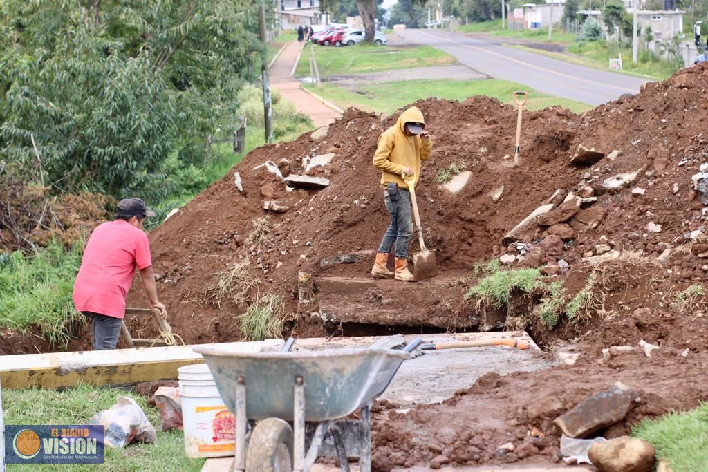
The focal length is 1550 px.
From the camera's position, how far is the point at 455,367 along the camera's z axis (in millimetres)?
13500

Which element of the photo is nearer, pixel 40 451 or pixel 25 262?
pixel 40 451

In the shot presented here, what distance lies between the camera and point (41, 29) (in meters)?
26.2

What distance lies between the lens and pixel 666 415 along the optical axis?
29.4 feet

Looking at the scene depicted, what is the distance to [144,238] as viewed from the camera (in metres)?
12.7

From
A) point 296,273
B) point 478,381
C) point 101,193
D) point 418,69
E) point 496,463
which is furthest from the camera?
point 418,69

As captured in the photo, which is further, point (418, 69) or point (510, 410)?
point (418, 69)

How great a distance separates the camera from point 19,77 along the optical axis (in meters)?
23.1

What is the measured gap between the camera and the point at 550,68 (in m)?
66.6

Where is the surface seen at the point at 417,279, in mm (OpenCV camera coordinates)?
(726, 500, 17735)

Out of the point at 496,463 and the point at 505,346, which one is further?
the point at 505,346

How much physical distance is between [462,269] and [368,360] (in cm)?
1095

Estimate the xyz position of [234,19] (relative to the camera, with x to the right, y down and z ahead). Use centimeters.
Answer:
(-216, -391, 2795)

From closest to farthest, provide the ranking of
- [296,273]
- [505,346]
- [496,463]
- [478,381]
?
1. [496,463]
2. [478,381]
3. [505,346]
4. [296,273]

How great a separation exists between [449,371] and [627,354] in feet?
6.27

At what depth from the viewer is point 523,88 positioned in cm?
5011

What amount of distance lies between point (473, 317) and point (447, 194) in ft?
11.3

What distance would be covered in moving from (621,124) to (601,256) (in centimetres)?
434

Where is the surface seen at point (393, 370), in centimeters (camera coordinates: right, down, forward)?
(21, 72, 831)

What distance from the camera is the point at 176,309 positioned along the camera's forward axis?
18773mm

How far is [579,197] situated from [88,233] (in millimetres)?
6635

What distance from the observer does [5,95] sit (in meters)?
25.3

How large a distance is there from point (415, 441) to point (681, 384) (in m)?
1.73
